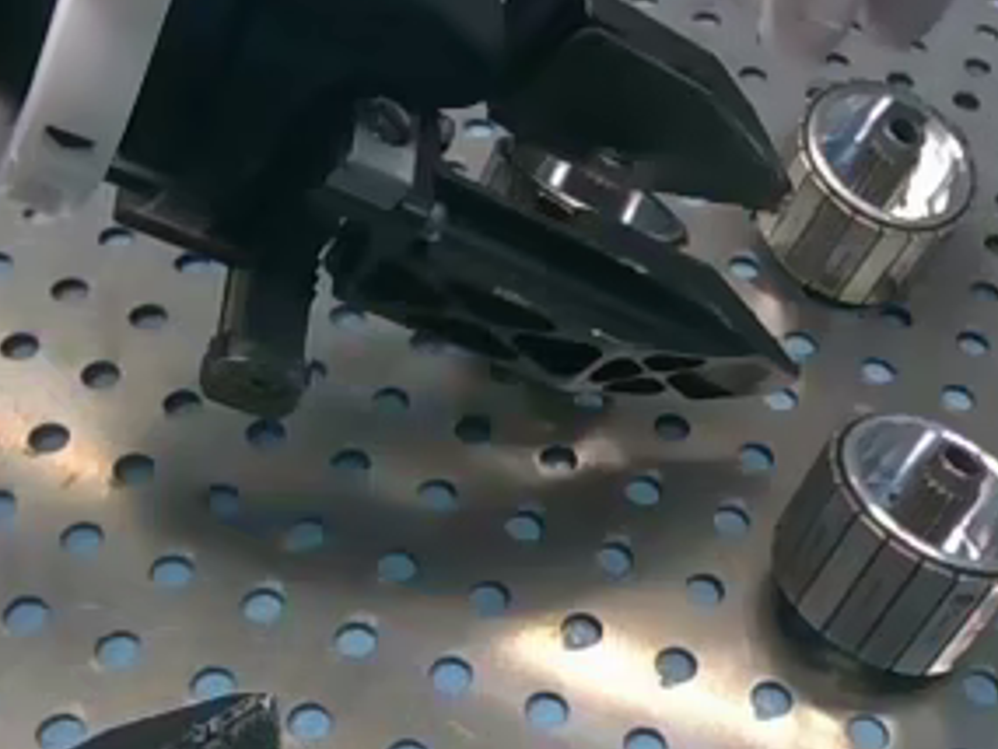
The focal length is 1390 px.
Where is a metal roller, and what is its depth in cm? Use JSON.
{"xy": [908, 530], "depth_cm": 22.2}
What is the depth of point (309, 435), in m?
0.258
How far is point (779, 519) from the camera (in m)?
0.250
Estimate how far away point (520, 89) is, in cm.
22.1
